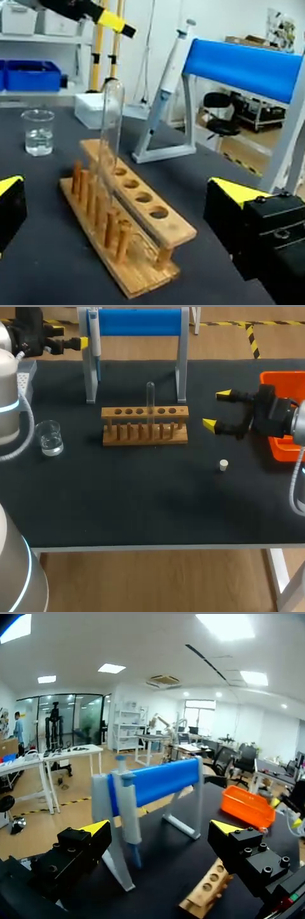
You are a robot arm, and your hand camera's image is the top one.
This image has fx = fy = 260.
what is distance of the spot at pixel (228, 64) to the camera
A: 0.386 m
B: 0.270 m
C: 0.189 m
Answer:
A
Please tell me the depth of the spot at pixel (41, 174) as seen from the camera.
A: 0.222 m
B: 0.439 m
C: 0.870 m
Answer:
B
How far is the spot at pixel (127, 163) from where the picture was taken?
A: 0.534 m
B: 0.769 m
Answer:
A
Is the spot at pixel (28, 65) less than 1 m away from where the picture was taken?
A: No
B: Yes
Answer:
A
